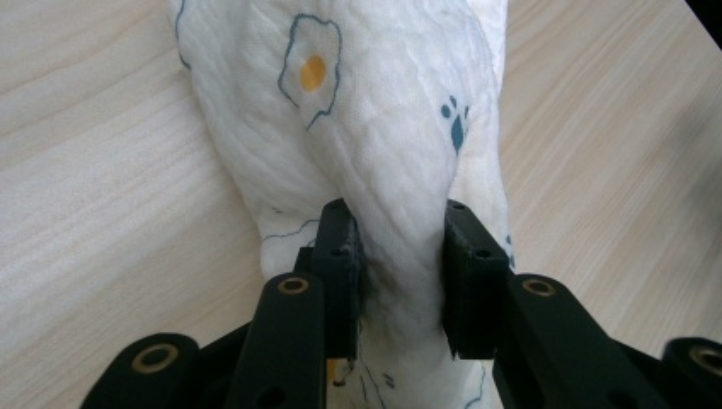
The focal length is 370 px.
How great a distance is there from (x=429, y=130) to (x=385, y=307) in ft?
0.142

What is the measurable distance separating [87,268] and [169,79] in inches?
3.12

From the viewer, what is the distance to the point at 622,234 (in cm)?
21.6

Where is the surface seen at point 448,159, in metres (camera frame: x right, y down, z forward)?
(0.021, -0.011, 0.087)

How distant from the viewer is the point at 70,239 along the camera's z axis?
131mm

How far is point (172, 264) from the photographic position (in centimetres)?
13.9

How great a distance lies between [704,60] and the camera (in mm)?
271

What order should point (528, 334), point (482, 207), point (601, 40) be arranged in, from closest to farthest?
point (528, 334)
point (482, 207)
point (601, 40)

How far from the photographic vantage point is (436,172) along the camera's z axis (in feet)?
0.278

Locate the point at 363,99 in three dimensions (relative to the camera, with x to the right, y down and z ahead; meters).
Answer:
(0.001, -0.023, 0.082)

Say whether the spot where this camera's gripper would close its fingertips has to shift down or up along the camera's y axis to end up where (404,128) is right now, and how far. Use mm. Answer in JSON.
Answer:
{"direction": "up", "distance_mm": 24}

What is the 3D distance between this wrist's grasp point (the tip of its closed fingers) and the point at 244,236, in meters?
0.067

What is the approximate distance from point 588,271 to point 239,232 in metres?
0.185

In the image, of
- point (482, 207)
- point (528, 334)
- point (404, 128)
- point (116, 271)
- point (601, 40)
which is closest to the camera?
point (528, 334)

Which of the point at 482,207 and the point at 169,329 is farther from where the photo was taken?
the point at 169,329

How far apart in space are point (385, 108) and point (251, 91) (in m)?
0.040

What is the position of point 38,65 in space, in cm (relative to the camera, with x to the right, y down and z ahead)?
(-12.1, -5.2, 13.7)

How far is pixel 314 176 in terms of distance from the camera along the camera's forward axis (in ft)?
0.340

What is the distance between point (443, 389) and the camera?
94mm

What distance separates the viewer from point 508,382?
6.9 centimetres

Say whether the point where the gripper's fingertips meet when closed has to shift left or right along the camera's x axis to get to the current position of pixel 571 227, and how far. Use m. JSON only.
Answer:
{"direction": "right", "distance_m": 0.108}

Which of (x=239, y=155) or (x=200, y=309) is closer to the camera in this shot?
(x=239, y=155)

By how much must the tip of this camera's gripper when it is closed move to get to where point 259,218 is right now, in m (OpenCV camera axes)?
(-0.046, -0.002, 0.020)

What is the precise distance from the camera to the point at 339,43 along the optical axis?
0.083 meters

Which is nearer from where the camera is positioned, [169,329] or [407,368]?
[407,368]

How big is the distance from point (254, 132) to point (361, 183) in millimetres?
41

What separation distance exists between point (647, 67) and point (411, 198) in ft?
0.876
